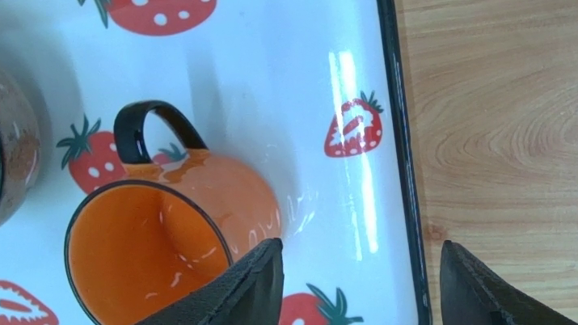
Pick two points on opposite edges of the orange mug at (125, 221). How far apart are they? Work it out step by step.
Real size ≈ 9.8 cm
Edge pixels: (65, 262), (225, 156)
Size in pixels = √((225 - 65)² + (262 - 156)²) = 192 px
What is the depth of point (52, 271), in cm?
36.0
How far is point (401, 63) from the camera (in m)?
0.288
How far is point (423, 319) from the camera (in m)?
0.317
